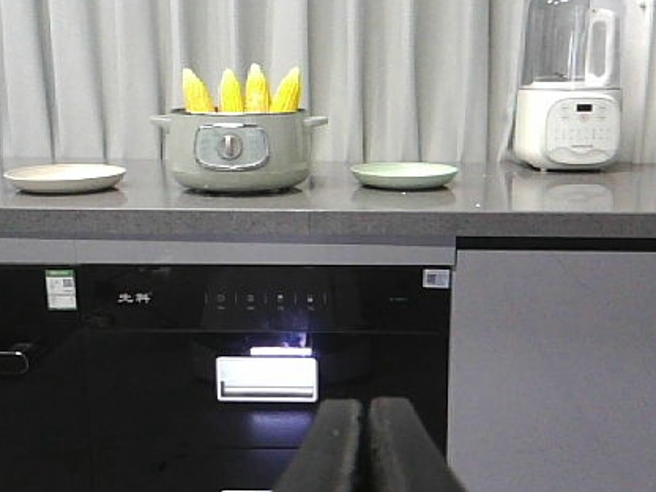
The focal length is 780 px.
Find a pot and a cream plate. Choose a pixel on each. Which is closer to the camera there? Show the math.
Pot: pixel (243, 152), depth ~ 126.1 cm
Cream plate: pixel (401, 175), depth ~ 147.9 cm
Comparison: 126.1 < 147.9
Closer to the camera: pot
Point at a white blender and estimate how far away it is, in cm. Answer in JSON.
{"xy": [568, 89], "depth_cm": 157.2}
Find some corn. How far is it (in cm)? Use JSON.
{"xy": [257, 87], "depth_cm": 143.6}
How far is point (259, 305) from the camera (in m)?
1.238
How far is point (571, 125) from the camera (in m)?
1.571
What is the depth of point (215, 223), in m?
1.194
